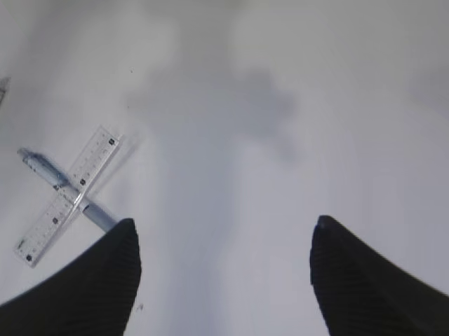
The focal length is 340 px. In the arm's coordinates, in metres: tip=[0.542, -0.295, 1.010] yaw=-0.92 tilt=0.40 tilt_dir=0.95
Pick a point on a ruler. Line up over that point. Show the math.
Ruler: at (102, 146)
Going straight down, the gripper lands at: (245, 171)
Offset right in the picture ≈ -0.138 m
Offset up in the picture ≈ 0.025 m
Picture right, in the arm's axes = (cos(yaw), sin(yaw)) = (cos(-0.92), sin(-0.92)) = (0.606, -0.796)
Picture up, in the arm's axes = (-sin(yaw), cos(yaw)) = (0.796, 0.606)
Move = offset right × picture right + offset up × picture up = -0.138 × (0.606, -0.796) + 0.025 × (0.796, 0.606) = (-0.064, 0.125) m
Target = tip + move = (0.542, -0.295) + (-0.064, 0.125) = (0.478, -0.170) m
Distance to move = √((-0.064)² + 0.125²) = 0.140 m
Lined up already (within 0.02 m)? 0.140 ≥ 0.02, so no
